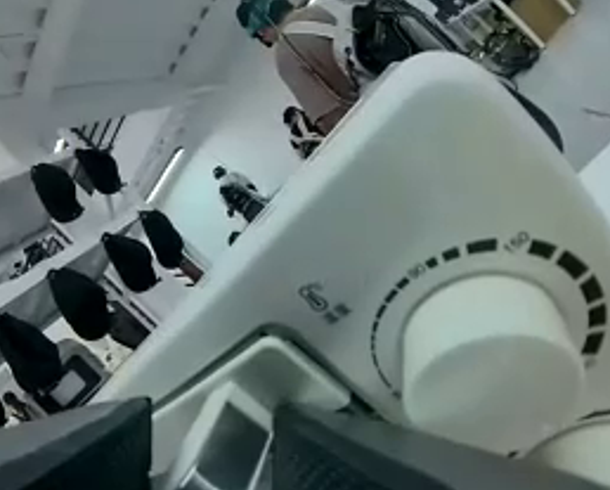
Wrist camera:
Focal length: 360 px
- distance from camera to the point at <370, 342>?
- Depth: 8.9 cm.
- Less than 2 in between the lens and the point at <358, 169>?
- No.
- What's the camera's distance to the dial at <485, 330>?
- It's 6.5 cm away.
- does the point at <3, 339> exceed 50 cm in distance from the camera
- Yes.
